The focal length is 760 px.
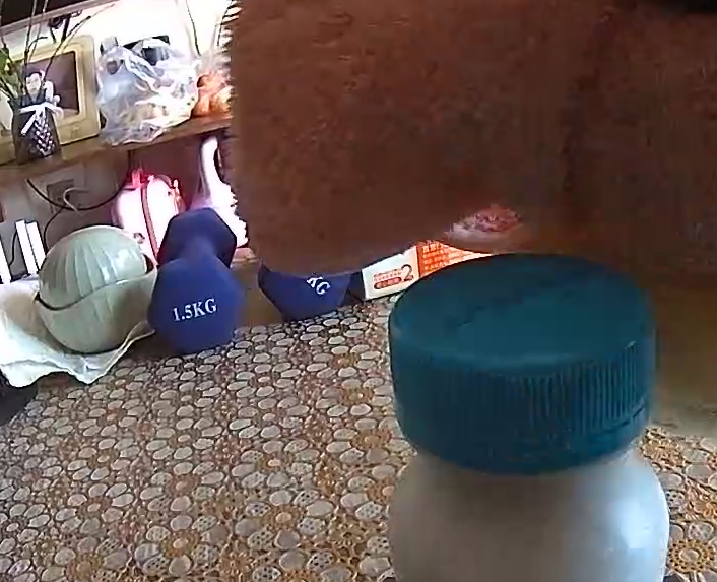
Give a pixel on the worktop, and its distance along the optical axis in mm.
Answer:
[132,507], 342 mm

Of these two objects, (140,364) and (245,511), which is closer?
(245,511)

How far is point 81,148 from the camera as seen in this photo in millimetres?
1675

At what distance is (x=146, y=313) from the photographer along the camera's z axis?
0.480 meters

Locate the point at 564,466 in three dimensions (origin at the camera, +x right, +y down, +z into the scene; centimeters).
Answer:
(2.4, 2.1, 8.6)

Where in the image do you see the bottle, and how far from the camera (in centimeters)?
(528, 548), 9.1 centimeters

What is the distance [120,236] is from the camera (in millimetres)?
522

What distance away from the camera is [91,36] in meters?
1.755

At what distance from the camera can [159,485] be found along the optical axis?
0.356 metres

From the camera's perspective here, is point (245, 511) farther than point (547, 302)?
Yes

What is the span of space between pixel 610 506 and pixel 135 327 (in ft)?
1.451

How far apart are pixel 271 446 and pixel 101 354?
7.45 inches

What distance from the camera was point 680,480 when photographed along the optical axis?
0.289 metres

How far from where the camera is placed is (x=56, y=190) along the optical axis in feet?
5.922

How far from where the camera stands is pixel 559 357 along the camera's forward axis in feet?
0.271

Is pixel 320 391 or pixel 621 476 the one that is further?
pixel 320 391

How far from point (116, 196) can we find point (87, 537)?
1.477 m

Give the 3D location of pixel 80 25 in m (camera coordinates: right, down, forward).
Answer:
(-0.715, -0.670, 1.739)

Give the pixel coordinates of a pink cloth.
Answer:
[641,72]

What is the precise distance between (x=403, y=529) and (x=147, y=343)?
1.442 feet
